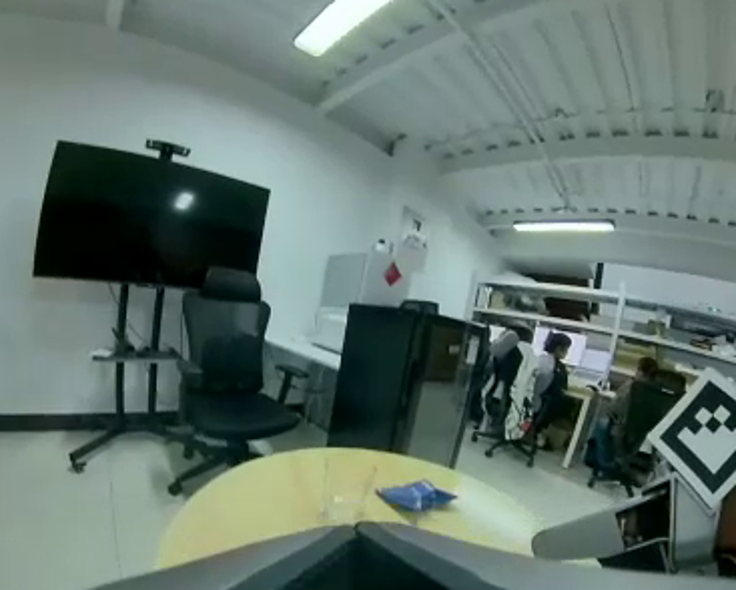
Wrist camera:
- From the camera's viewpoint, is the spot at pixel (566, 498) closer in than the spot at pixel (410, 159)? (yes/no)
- yes
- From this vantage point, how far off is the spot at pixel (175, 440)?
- about 7 ft
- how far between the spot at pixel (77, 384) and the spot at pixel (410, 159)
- about 18 ft
